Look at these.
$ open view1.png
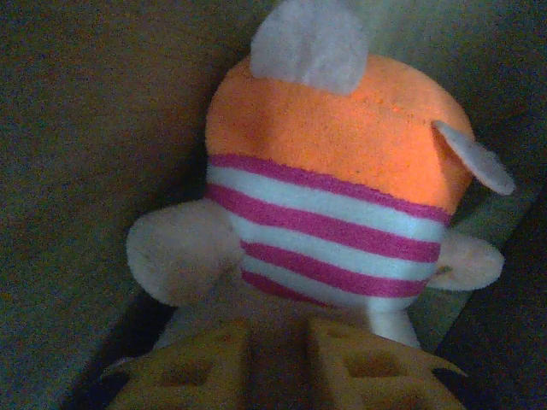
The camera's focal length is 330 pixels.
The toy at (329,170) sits 8 centimeters from the camera.
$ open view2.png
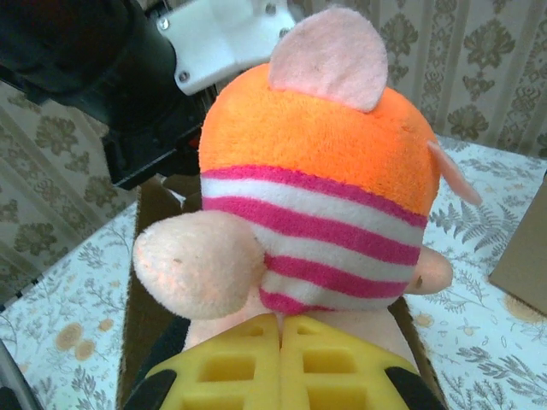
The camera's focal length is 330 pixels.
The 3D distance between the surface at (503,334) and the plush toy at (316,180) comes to 41 centimeters.
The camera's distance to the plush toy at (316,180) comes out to 8 centimeters.
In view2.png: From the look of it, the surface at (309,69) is 8 centimeters from the camera.
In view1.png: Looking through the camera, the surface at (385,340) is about 7 centimeters away.
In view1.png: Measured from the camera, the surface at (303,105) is 8 centimeters away.
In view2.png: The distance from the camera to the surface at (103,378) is 43 centimeters.
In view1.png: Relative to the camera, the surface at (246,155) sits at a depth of 8 centimeters.
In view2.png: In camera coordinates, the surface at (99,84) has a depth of 14 centimeters.
